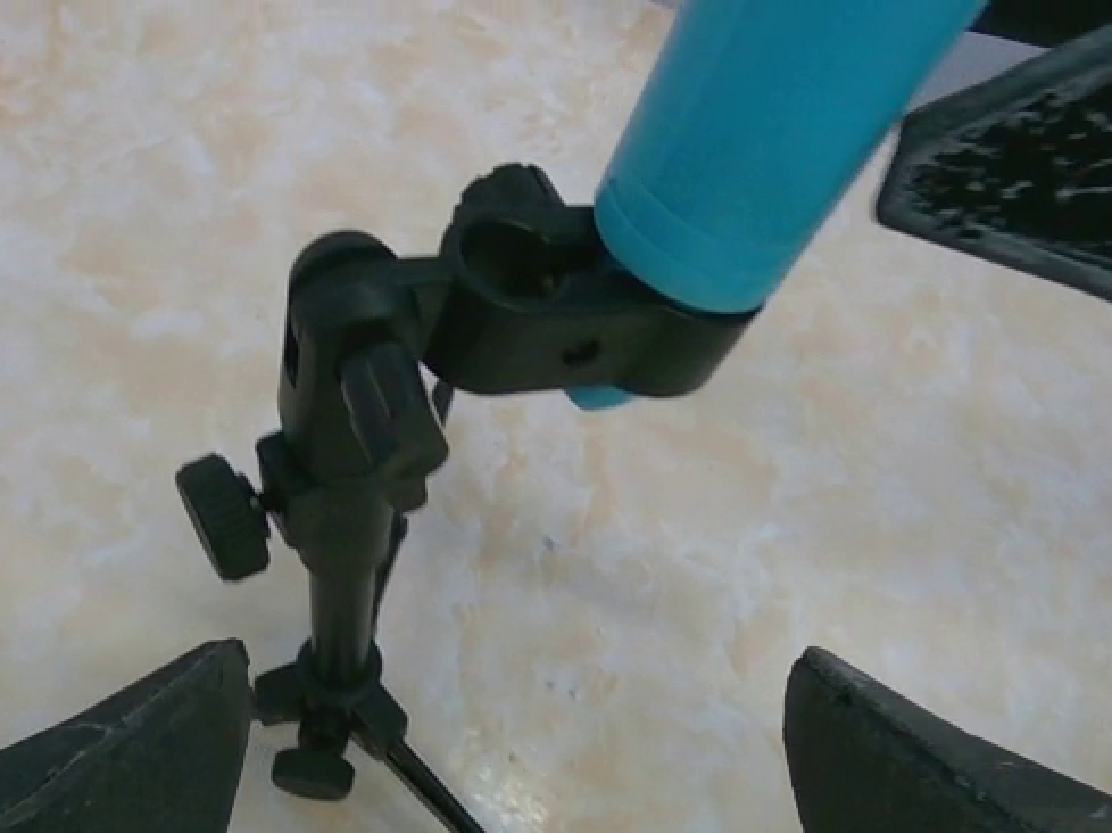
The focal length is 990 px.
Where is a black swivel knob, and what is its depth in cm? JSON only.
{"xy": [219, 499], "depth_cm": 16.4}
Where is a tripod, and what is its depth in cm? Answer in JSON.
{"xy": [515, 312], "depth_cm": 13.8}
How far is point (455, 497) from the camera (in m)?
0.34
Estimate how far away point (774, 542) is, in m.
0.36
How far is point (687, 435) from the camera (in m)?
0.37
